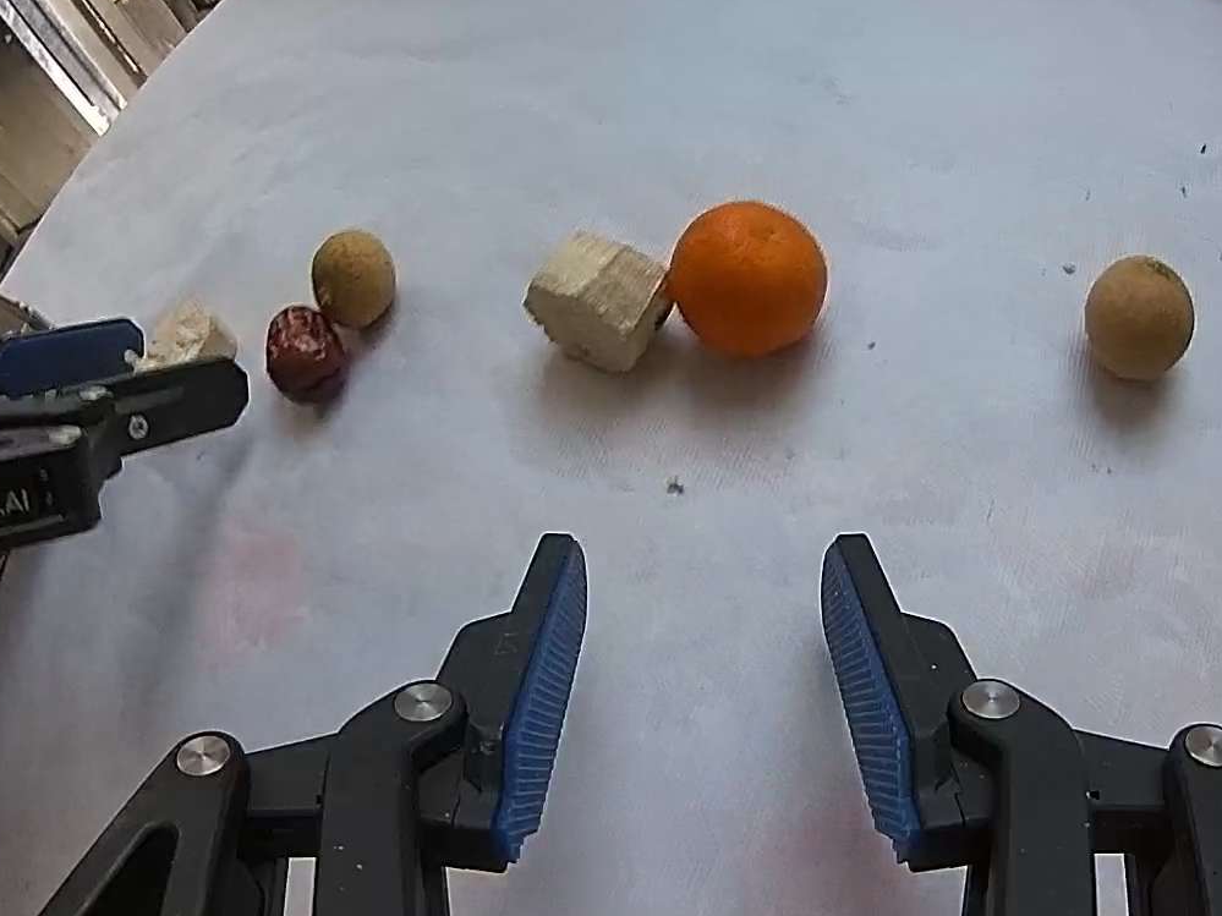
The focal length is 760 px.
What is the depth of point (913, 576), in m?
0.131
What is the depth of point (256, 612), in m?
0.154
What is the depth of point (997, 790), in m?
0.064
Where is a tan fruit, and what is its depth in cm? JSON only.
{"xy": [1139, 317], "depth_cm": 12.7}
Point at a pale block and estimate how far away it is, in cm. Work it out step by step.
Location: (597, 301)
Endpoints: (543, 262), (654, 336)
Size in pixels = √((654 − 543)² + (336 − 262)²) = 133 px
Real size ≈ 2.8 cm
Depth = focal length × real size / size in pixels = 760 × 2.8 / 133 = 16.0 cm
